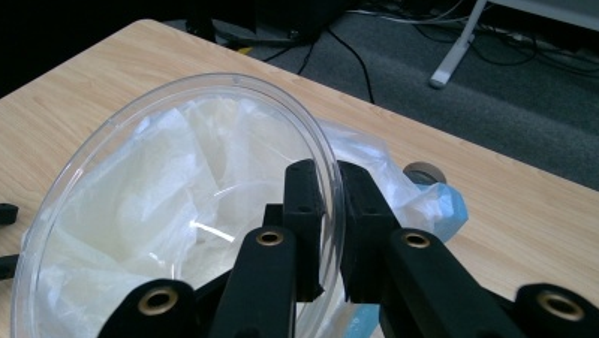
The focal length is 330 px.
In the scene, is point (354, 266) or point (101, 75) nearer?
point (354, 266)

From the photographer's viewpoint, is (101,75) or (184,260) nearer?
(184,260)

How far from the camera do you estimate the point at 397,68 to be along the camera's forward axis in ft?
5.028

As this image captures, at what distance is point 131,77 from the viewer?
0.475 metres

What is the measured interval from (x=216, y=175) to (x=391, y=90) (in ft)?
4.543

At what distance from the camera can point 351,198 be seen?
0.085 meters

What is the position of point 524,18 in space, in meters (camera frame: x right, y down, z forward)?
(1.158, -0.774, 1.664)

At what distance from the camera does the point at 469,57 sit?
1.588m

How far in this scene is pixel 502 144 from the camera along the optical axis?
1.257 m

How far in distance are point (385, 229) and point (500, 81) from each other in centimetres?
172.2

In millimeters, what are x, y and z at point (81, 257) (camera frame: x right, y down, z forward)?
(-106, 43, 156)

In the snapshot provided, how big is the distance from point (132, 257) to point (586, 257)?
39.9 cm

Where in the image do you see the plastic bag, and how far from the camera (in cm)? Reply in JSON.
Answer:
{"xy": [399, 189], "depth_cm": 18.9}

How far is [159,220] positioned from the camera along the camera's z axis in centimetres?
16.9

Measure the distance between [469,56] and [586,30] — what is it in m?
0.563

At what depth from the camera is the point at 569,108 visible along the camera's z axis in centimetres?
138.5

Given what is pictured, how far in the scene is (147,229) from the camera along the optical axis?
6.57 inches

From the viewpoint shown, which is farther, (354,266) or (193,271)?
(193,271)

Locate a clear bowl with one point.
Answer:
(181, 204)
